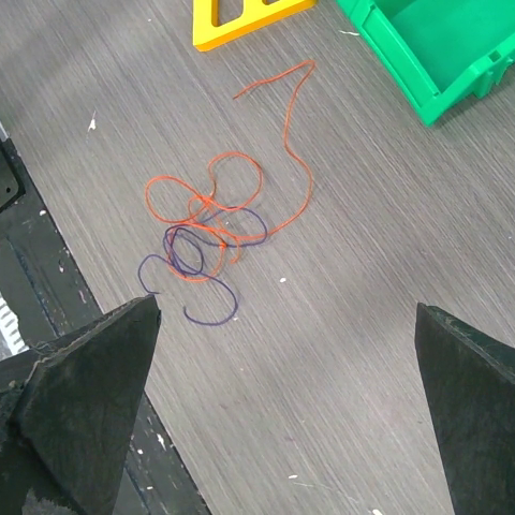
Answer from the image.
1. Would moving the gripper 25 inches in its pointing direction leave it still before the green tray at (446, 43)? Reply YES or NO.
NO.
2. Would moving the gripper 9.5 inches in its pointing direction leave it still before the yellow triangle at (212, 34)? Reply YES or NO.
YES.
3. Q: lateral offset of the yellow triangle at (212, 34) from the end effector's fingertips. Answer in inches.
3.1 inches to the left.
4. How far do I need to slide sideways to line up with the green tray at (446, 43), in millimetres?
138 millimetres to the right.
